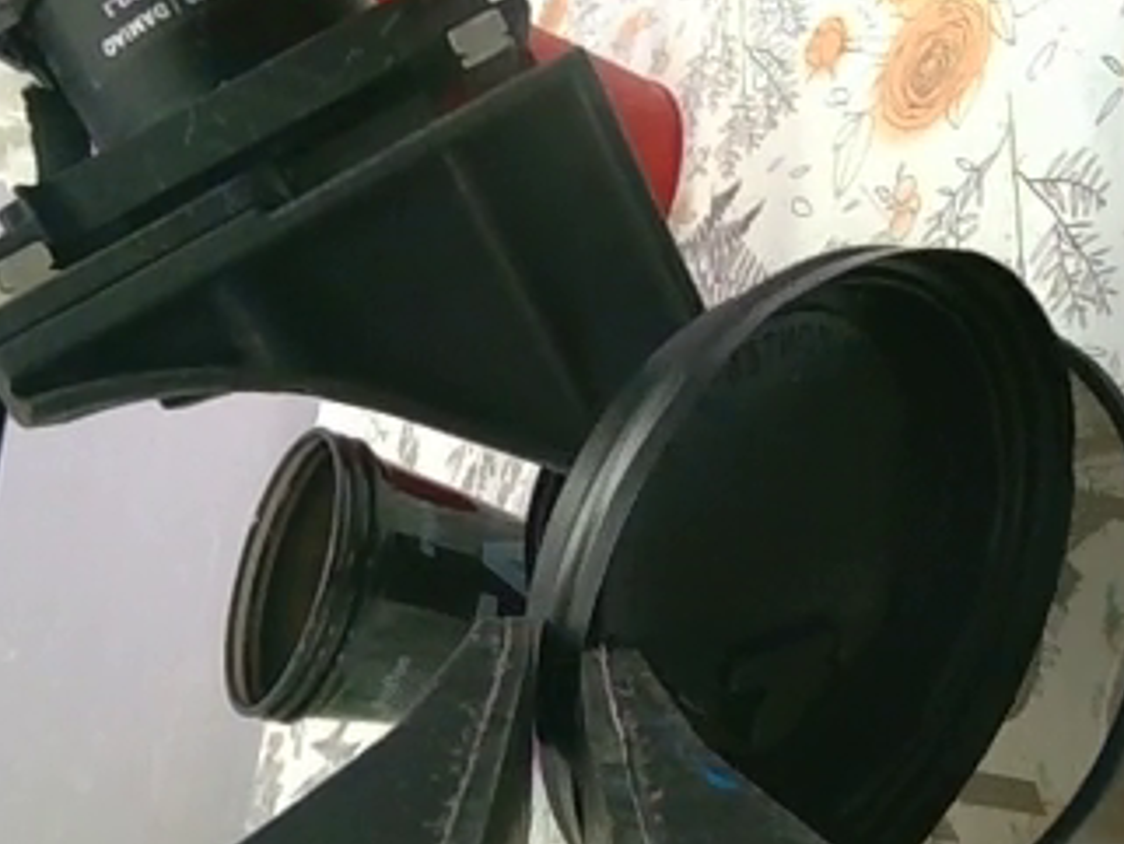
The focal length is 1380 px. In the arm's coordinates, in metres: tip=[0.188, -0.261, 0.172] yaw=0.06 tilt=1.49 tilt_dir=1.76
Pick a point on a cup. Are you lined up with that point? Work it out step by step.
Cup: pixel (372, 565)
Spot straight below the gripper: (945, 762)
Error right in the picture ≈ -0.198 m
Error up in the picture ≈ 0.118 m
Picture right, in the arm's axes = (cos(yaw), sin(yaw)) = (cos(0.06), sin(0.06)) = (0.998, 0.060)
Picture up, in the arm's axes = (-sin(yaw), cos(yaw)) = (-0.060, 0.998)
Move = error right × picture right + error up × picture up = -0.198 × (0.998, 0.060) + 0.118 × (-0.060, 0.998) = (-0.205, 0.106) m
Goal = tip + move = (0.188, -0.261) + (-0.205, 0.106) = (-0.017, -0.155) m
Distance to move = √((-0.205)² + 0.106²) = 0.231 m
Lined up (within 0.02 m)? 0.231 ≥ 0.02, so no
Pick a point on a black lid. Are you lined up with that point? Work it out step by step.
Black lid: pixel (817, 513)
Spot straight below the gripper: (945, 762)
Error right in the picture ≈ 0.004 m
Error up in the picture ≈ 0.029 m
Picture right, in the arm's axes = (cos(yaw), sin(yaw)) = (cos(0.06), sin(0.06)) = (0.998, 0.060)
Picture up, in the arm's axes = (-sin(yaw), cos(yaw)) = (-0.060, 0.998)
Move = error right × picture right + error up × picture up = 0.004 × (0.998, 0.060) + 0.029 × (-0.060, 0.998) = (0.002, 0.029) m
Goal = tip + move = (0.188, -0.261) + (0.002, 0.029) = (0.190, -0.232) m
Distance to move = √(0.002² + 0.029²) = 0.029 m
Lined up (within 0.02 m)? 0.029 ≥ 0.02, so no
